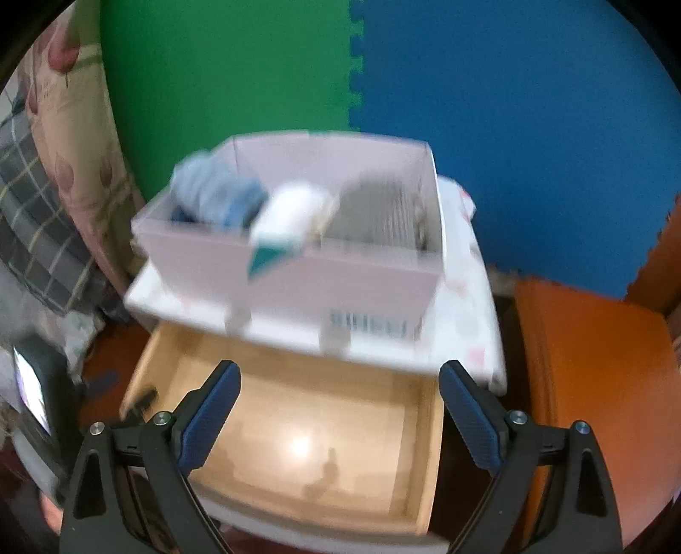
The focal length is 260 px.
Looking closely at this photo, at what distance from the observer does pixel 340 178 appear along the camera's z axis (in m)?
0.362

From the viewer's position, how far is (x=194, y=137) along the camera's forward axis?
0.491 meters

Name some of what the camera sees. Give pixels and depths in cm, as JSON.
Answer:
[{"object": "white box", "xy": [298, 277], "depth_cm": 20.1}]

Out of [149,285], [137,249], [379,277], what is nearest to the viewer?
[379,277]

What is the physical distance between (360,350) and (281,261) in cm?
11.5

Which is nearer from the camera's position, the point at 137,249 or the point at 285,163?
the point at 285,163

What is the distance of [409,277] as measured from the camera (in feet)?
0.573

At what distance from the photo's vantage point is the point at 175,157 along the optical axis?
0.533 metres

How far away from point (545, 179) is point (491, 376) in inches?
18.67

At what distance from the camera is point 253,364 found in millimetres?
378

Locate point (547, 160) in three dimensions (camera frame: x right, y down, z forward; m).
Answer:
(0.437, -0.268, 0.369)

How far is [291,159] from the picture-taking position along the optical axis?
351 mm

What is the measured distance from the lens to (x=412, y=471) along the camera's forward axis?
27.2cm

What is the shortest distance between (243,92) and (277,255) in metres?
0.473

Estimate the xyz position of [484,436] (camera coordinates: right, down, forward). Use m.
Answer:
(0.046, 0.047, 0.064)

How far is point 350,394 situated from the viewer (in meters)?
0.353

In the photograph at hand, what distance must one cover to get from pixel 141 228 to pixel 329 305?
19.8cm

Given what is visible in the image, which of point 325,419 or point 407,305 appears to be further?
point 325,419
